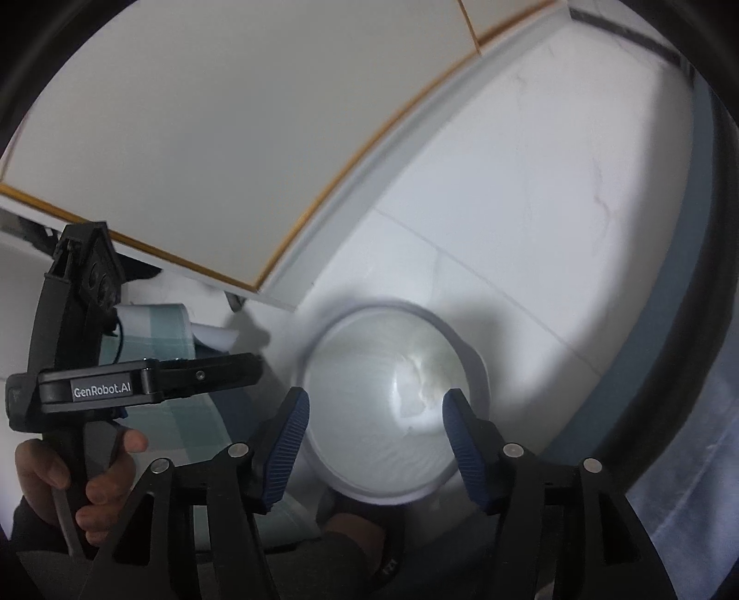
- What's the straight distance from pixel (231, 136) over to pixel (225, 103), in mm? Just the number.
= 54
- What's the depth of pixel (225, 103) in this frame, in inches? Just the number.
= 10.1
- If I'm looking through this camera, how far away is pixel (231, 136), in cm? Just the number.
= 29.8
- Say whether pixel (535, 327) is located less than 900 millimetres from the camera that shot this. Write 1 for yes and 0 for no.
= 1
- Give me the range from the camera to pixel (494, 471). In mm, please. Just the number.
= 69
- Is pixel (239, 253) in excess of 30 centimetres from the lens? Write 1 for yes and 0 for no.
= 1
